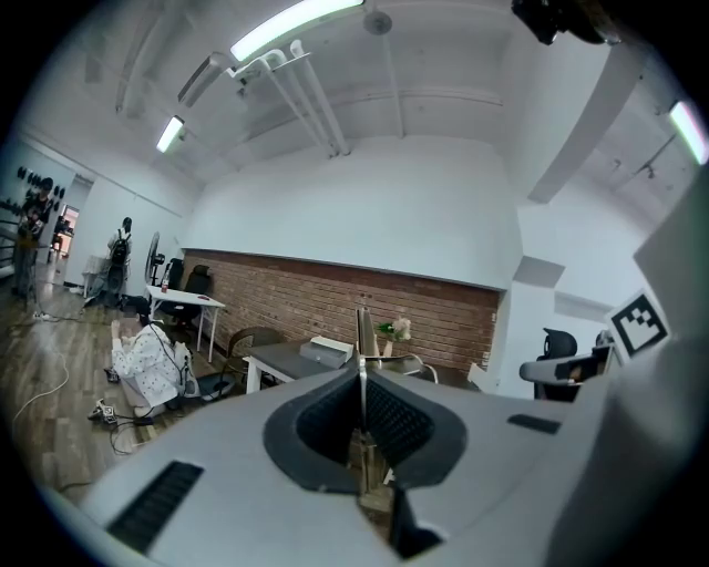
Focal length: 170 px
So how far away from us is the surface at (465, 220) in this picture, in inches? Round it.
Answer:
approx. 46in
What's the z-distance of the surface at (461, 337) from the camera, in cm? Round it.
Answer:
approx. 114cm
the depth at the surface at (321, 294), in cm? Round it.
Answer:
approx. 156cm
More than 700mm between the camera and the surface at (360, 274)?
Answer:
yep
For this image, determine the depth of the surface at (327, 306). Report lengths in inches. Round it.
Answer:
approx. 60in
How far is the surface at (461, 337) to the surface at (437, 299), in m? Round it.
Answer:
approx. 0.36m
